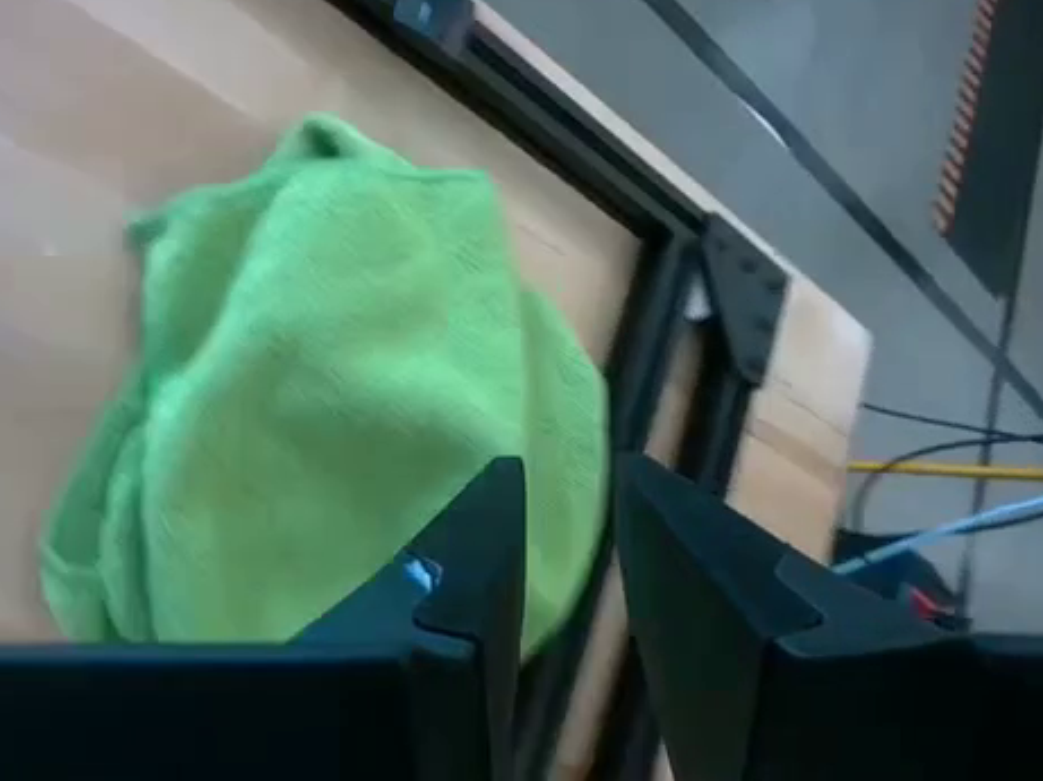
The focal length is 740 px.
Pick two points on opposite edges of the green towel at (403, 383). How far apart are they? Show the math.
Actual size ≈ 14.9 cm
Endpoints: (130, 375), (603, 390)
Size in pixels = √((603 - 130)² + (390 - 375)²) = 473 px
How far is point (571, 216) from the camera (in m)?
0.309
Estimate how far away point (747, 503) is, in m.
0.364
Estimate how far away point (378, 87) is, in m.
0.262
